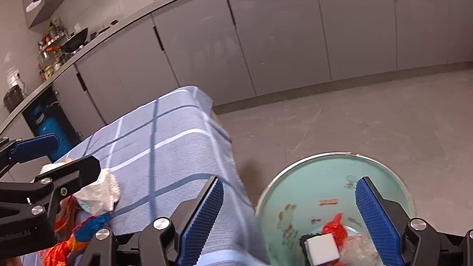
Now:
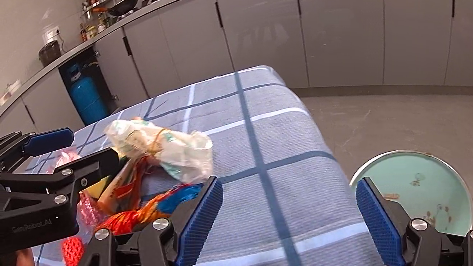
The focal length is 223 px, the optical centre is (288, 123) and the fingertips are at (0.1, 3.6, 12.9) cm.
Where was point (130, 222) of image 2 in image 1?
[63, 250]
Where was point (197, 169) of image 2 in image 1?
[97, 201]
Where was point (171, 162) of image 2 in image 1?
[80, 197]
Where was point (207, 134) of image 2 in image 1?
[121, 167]
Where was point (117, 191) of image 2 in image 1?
[55, 225]
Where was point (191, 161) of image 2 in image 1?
[91, 195]
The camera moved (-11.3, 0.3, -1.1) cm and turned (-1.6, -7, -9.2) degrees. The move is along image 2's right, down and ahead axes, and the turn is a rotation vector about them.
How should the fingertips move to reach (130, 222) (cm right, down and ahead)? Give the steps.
Same point in image 1: (63, 250)
Lens distortion: too large to triangulate
Estimated depth ~ 17.2 cm
Right of the camera ~ -16.4 cm
Down from the camera ~ 10.3 cm
Offset = (right, down, depth) - fingertips = (-16.4, 10.3, 17.2) - (0.1, 3.6, 12.9) = (-16.5, 6.7, 4.3) cm
Is that point where the fingertips would close? no
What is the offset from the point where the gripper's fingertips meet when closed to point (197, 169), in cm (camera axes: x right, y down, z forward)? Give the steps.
Same point in image 1: (97, 201)
Lens distortion: too large to triangulate
Estimated depth ~ 20.6 cm
Right of the camera ~ -9.1 cm
Down from the camera ~ 4.6 cm
Offset = (right, down, depth) - fingertips = (-9.1, 4.6, 20.6) - (0.1, 3.6, 12.9) = (-9.2, 1.0, 7.7) cm
Is that point where the fingertips would close? no
